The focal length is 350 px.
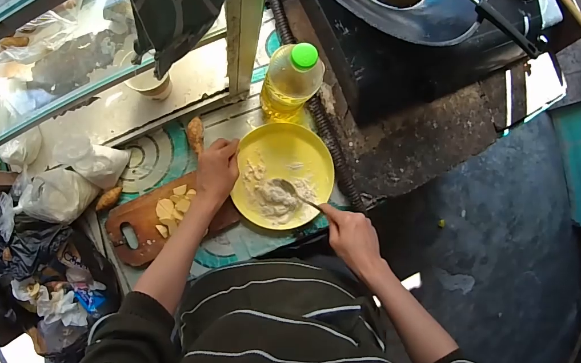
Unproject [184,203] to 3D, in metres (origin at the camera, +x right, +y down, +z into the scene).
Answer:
(-0.178, 0.038, 0.576)

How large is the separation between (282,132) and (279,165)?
0.06 m

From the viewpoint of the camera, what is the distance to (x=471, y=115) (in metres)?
0.68

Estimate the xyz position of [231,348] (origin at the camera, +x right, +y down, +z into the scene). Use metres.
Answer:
(-0.046, 0.150, 0.286)

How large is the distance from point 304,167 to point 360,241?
0.583 feet

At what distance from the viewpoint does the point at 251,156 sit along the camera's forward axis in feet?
1.99

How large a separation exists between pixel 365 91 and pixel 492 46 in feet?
1.13

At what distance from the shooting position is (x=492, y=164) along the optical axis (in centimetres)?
151.2

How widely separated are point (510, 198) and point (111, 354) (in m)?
1.85

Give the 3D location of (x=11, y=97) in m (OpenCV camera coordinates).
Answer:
(-0.503, -0.145, 0.477)

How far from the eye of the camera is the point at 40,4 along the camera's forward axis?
0.575 feet

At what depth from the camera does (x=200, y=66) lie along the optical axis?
0.56m

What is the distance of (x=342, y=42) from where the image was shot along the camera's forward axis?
548 millimetres

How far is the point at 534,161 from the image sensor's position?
1.57m

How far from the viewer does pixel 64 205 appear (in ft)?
1.62

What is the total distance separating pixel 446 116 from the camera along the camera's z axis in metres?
0.67
